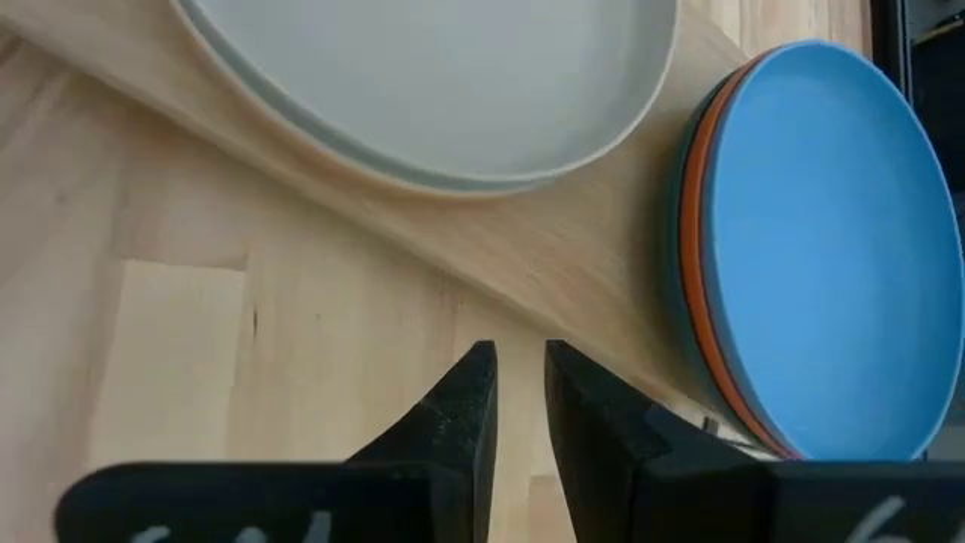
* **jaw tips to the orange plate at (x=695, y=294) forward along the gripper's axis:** 8.4 cm
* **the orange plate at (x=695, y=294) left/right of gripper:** right
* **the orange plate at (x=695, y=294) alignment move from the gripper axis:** 7.5 cm right; 2.1 cm down
